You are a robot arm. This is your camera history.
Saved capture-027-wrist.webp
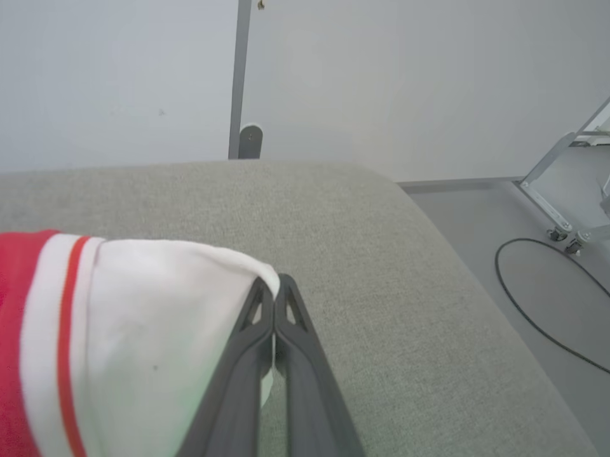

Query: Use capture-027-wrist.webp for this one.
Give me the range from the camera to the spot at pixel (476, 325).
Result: 264 mm.
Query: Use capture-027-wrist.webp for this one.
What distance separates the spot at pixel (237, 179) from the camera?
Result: 326 mm.
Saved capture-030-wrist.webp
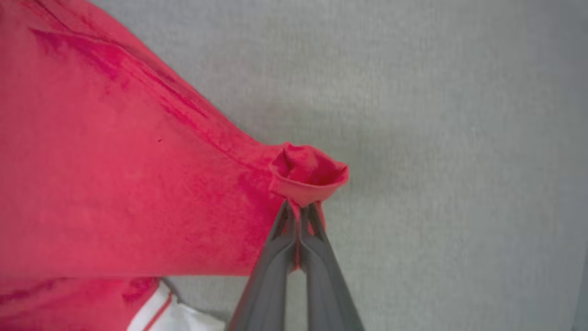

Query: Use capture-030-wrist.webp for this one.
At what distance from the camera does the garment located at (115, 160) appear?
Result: 169 mm.
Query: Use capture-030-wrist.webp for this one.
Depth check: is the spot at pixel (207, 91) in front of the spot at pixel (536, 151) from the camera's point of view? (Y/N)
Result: Y.
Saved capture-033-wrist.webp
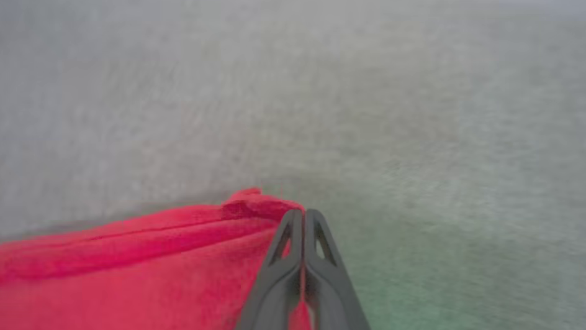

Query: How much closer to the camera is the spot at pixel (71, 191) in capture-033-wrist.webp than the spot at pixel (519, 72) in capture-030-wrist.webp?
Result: 53 mm.
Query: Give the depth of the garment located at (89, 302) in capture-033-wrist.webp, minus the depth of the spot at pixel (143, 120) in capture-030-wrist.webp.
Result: -33 mm.
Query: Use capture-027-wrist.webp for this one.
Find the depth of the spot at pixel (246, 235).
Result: 272 mm.
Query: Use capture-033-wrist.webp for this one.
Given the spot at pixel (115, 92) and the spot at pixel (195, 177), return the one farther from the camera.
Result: The spot at pixel (115, 92).
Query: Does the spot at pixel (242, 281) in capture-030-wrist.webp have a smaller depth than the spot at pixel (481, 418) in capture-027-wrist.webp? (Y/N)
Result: Y.
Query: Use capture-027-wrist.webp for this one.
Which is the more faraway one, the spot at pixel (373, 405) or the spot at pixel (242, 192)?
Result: The spot at pixel (242, 192).
